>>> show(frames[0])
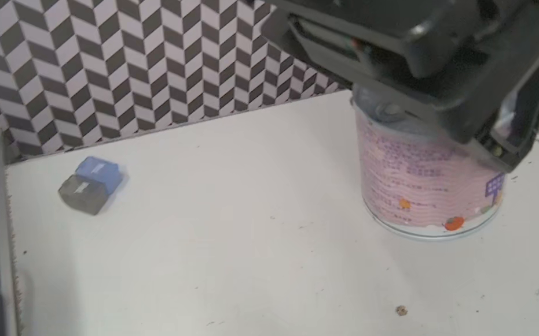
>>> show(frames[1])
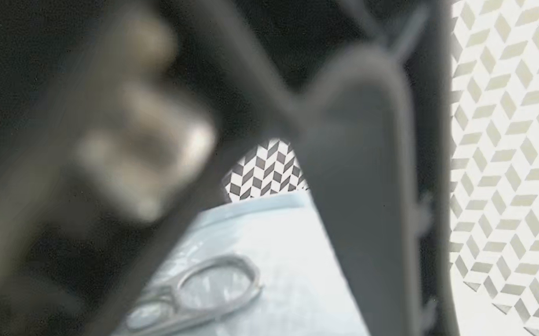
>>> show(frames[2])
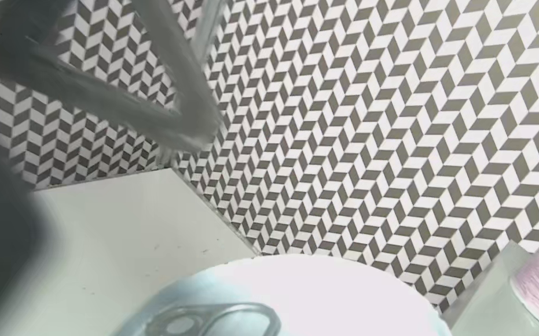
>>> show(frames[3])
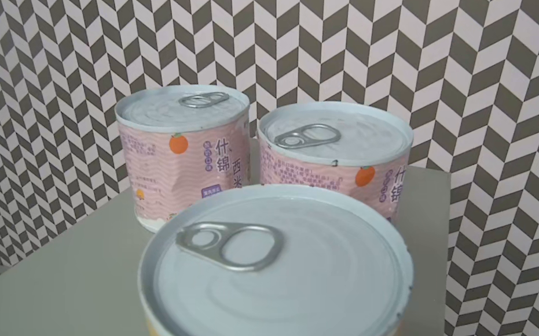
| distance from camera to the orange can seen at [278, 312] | 3.5 inches |
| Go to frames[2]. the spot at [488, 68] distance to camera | 22.5 inches |
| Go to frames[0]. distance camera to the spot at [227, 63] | 22.5 inches |
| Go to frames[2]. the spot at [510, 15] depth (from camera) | 21.6 inches |
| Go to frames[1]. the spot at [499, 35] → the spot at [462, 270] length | 13.3 inches |
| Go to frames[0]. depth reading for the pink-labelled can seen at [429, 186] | 6.0 inches |
